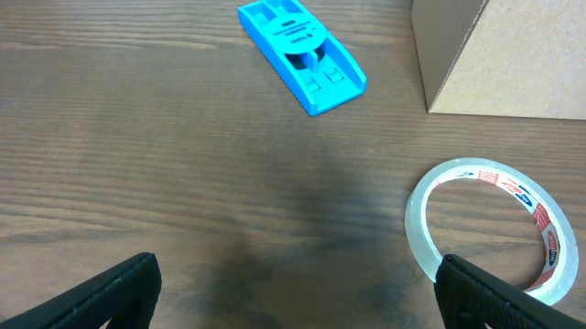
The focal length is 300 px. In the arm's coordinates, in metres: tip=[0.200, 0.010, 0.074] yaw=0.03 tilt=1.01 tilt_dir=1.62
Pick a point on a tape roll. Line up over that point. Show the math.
Tape roll: pixel (550, 288)
Where the gripper would land: (297, 302)
Error right in the image ≈ 0.134 m
Error up in the image ≈ 0.006 m
Image right, in the arm's axes = (cos(yaw), sin(yaw)) = (cos(0.03), sin(0.03)) = (1.000, 0.030)
Image up, in the arm's axes = (-sin(yaw), cos(yaw)) = (-0.030, 1.000)
Move = error right × image right + error up × image up = 0.134 × (1.000, 0.030) + 0.006 × (-0.030, 1.000) = (0.134, 0.010) m
New position = tip + move = (0.200, 0.010) + (0.134, 0.010) = (0.334, 0.020) m
Distance to move = √(0.134² + 0.010²) = 0.134 m
Lined up already (within 0.02 m)? 0.134 ≥ 0.02, so no
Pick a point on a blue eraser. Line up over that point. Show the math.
Blue eraser: pixel (316, 67)
Where the gripper would land: (297, 302)
Error right in the image ≈ 0.015 m
Error up in the image ≈ 0.175 m
Image right, in the arm's axes = (cos(yaw), sin(yaw)) = (cos(0.03), sin(0.03)) = (1.000, 0.030)
Image up, in the arm's axes = (-sin(yaw), cos(yaw)) = (-0.030, 1.000)
Move = error right × image right + error up × image up = 0.015 × (1.000, 0.030) + 0.175 × (-0.030, 1.000) = (0.010, 0.175) m
New position = tip + move = (0.200, 0.010) + (0.010, 0.175) = (0.210, 0.185) m
Distance to move = √(0.010² + 0.175²) = 0.175 m
Lined up already (within 0.02 m)? 0.175 ≥ 0.02, so no
